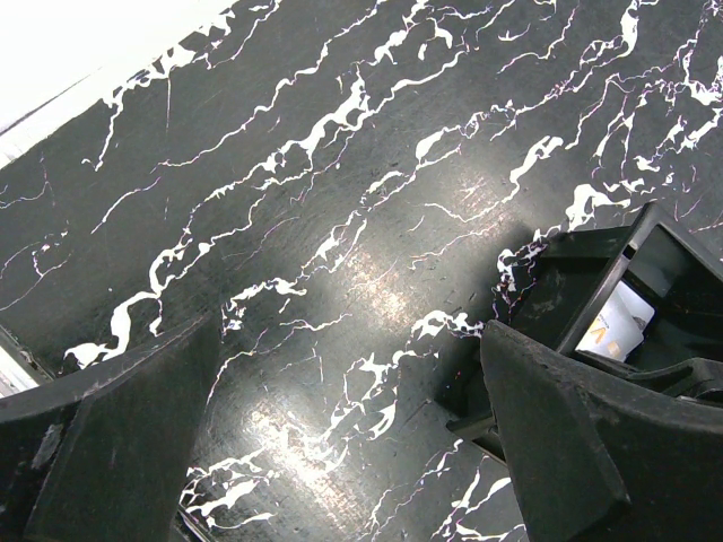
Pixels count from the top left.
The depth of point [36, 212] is 26.7 centimetres.
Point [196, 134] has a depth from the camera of 28.2 centimetres.
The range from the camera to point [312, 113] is 29.5 centimetres.
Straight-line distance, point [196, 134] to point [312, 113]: 7.7 centimetres.
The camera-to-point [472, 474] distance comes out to 32.2 centimetres.
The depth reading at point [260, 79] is 28.8 centimetres.
